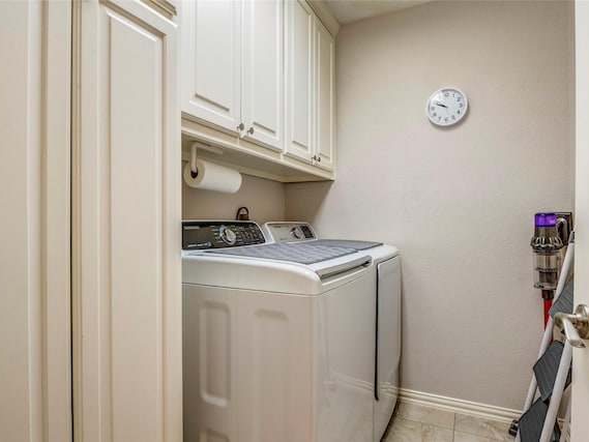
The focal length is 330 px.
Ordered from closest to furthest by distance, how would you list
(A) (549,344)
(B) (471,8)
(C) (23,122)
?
(C) (23,122) → (A) (549,344) → (B) (471,8)

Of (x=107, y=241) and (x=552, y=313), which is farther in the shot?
(x=552, y=313)

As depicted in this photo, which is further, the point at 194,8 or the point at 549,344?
the point at 549,344

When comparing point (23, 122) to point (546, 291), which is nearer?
point (23, 122)

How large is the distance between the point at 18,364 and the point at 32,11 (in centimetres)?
58

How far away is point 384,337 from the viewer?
1.64 meters

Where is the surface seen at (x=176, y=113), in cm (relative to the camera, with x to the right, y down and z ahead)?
(-31, -28, 86)

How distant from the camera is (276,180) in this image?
2.31 m

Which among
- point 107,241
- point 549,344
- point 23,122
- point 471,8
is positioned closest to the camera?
point 23,122

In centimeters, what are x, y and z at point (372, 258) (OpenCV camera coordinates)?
(35, 17, 150)

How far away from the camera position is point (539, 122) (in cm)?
181

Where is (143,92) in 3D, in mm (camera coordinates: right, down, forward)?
(-345, -293, 756)

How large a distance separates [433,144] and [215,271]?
1578 millimetres

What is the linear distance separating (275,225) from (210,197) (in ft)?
1.50

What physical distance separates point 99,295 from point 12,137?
1.05ft

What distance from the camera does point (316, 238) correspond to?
231cm

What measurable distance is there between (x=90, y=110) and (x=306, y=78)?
144 centimetres

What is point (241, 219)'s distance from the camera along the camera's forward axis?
1.92 meters

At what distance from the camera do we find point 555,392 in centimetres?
116

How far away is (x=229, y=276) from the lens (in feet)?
3.50

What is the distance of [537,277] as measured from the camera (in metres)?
1.72

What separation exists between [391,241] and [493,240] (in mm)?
554

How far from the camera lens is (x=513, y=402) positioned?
1877mm
